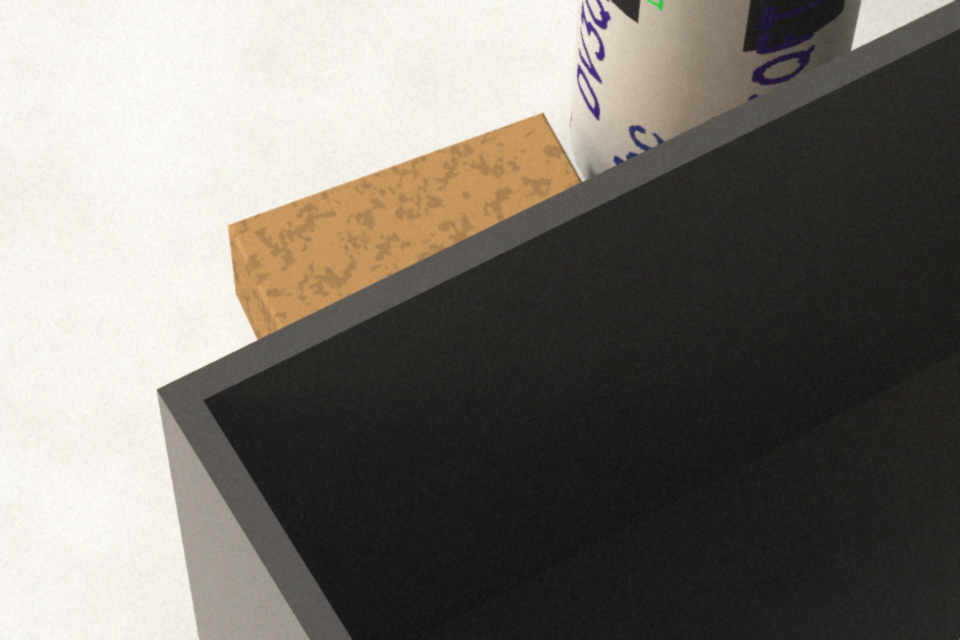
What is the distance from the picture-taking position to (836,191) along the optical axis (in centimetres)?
45.5

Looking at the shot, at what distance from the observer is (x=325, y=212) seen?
527 mm

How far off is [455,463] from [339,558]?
25 millimetres

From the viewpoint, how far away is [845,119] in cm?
43.6

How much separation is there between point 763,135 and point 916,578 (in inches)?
4.80

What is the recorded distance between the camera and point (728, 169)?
42.8 centimetres

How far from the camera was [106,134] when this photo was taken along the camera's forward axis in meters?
0.567

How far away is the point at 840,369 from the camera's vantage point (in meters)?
0.514

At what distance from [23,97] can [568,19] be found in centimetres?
11.5

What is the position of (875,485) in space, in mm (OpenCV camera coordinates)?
(75, 31, 523)

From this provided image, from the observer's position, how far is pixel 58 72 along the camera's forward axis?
575mm

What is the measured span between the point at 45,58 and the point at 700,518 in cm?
17.1

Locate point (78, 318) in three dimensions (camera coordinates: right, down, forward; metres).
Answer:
(-0.079, 0.000, 0.544)

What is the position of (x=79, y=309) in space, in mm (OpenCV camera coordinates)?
(-79, -2, 545)

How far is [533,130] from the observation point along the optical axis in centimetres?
53.7

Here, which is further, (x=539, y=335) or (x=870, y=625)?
(x=870, y=625)

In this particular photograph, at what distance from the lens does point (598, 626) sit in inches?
19.97

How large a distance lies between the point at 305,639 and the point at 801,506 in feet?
0.541

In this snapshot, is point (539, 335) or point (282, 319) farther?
point (282, 319)

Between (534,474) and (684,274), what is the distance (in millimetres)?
50
